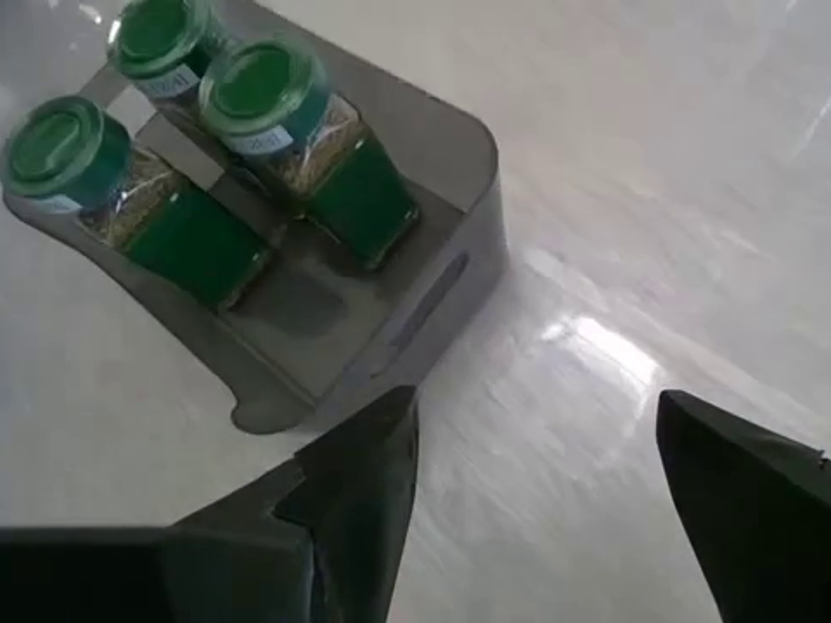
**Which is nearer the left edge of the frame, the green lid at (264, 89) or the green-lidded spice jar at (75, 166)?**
the green-lidded spice jar

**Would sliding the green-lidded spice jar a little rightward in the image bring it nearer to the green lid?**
yes

